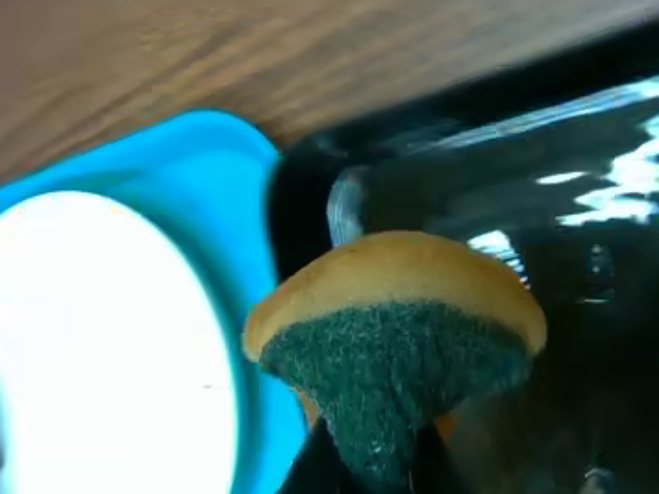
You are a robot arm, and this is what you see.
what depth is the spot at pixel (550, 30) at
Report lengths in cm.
20.2 cm

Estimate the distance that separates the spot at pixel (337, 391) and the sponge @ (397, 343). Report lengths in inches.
0.4 in

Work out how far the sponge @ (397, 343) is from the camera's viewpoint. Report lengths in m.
0.082 m

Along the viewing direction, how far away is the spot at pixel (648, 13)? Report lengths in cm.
18.8 cm

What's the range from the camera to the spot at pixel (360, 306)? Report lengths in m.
0.084 m

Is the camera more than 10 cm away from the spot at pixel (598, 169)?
yep

